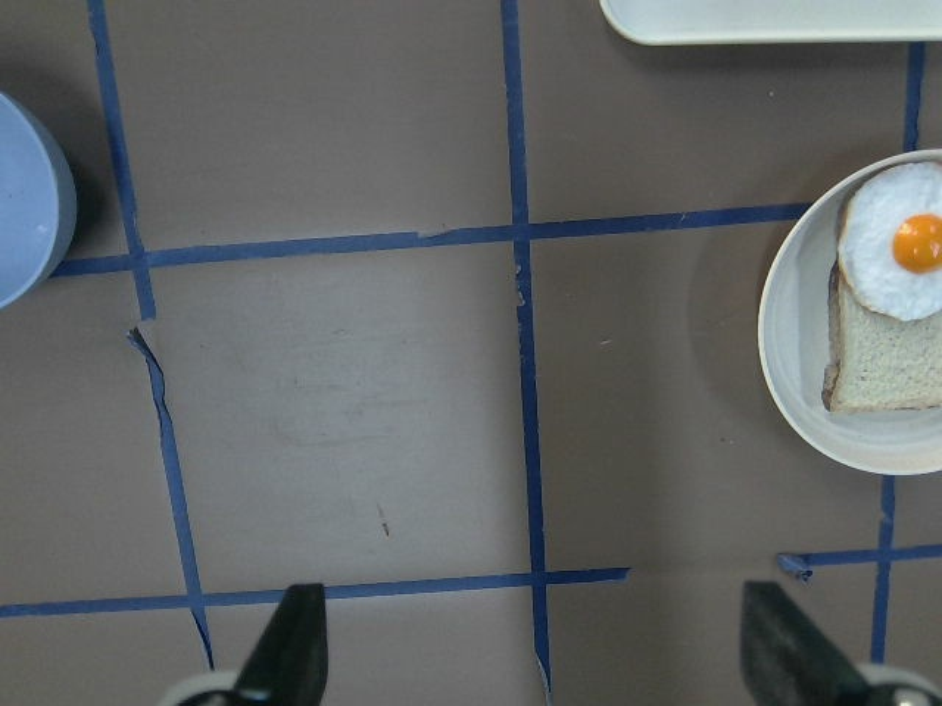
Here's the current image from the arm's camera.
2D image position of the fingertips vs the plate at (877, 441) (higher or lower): Lower
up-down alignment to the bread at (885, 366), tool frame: 0.020 meters up
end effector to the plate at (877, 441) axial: 0.285 meters
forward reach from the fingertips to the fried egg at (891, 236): 0.252 meters
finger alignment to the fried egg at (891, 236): 0.229 meters right; 0.100 meters up
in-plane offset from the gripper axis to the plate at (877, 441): 0.249 meters right; 0.031 meters down
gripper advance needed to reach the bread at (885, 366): 0.270 meters
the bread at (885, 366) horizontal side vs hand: Right
